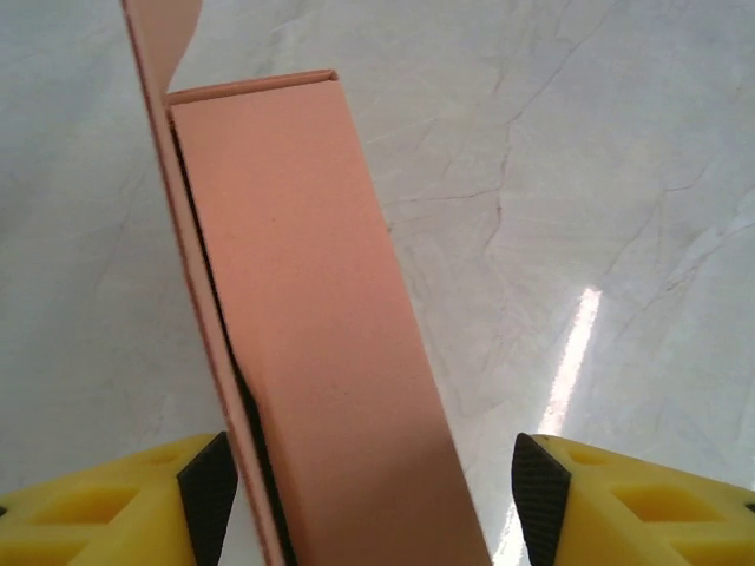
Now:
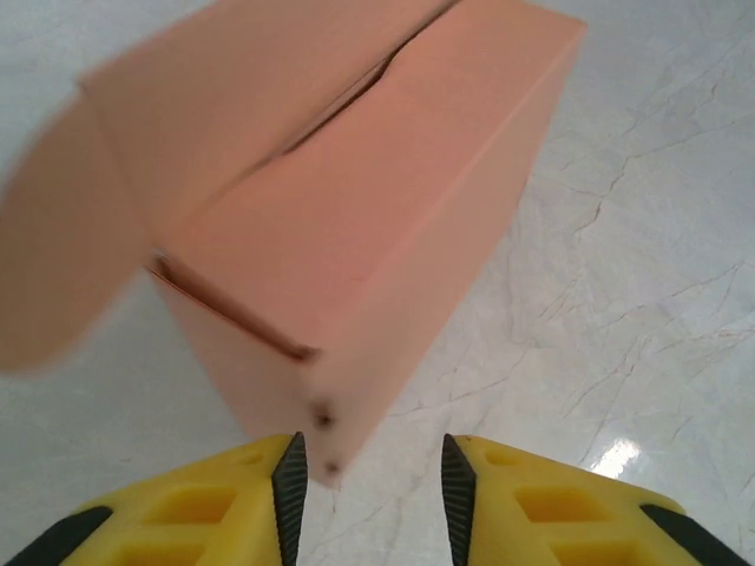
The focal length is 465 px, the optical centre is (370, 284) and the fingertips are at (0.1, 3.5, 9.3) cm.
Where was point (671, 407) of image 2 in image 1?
[644, 397]
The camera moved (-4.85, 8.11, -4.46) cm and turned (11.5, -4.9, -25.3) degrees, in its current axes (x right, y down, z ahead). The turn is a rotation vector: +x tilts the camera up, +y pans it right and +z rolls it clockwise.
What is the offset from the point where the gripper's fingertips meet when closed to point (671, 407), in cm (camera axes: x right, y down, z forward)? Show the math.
Same point in image 1: (644, 397)
Lens distortion: small
Without the rotation = (644, 397) rotated by (-11.5, 4.9, 25.3) degrees = (621, 647)
Parallax in y = 647 - 407 = 240 px
Pixels from centre = 647 - 284 = 363 px
Depth = (focal length · move down - pixels from centre · move ahead) / parallax = (465 · 8.11 - 363 · (-4.46)) / 240 = (3771.15 - (-1618.98)) / 240 = 5390.13 / 240 = 22.5 cm
Right of the camera ≈ 14.8 cm
Down from the camera ≈ 6.0 cm
From the fingertips = (right, down, depth) - fingertips = (14.8, 6.0, 22.5) - (0.1, 3.5, 9.3) = (14.7, 2.5, 13.2) cm
If I closed now, would that point be between the fingertips? no
